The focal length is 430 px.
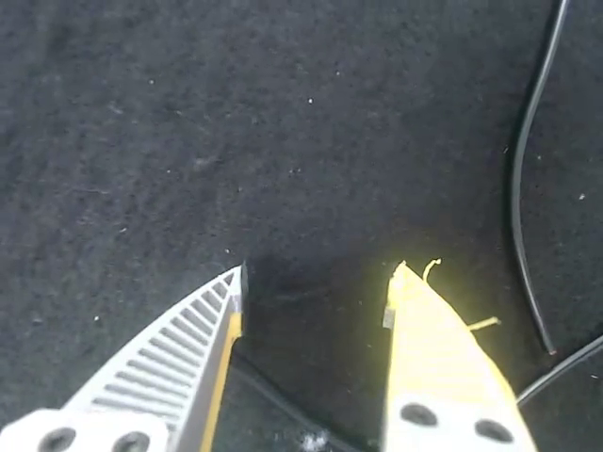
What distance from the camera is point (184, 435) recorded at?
7.4cm

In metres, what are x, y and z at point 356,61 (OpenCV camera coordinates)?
(0.020, -0.047, 0.127)

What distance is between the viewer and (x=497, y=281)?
13.5 cm

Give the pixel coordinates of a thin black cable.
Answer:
(516, 188)

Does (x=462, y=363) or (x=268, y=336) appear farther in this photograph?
(x=268, y=336)

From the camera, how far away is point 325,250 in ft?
0.42

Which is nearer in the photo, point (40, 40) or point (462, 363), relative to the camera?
point (462, 363)

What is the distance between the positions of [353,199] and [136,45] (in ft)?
0.25

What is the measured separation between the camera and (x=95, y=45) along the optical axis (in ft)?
0.39

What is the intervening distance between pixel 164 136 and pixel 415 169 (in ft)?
0.25

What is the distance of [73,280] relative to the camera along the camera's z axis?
4.82 inches

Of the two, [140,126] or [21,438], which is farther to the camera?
[140,126]

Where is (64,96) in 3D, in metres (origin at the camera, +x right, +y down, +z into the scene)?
(-0.062, -0.034, 0.119)

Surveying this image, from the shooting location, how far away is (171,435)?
0.07 m

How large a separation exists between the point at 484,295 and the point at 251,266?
7.4cm

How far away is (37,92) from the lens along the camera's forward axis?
0.389ft

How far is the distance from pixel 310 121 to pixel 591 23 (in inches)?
3.74

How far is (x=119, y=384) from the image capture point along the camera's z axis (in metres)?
0.08
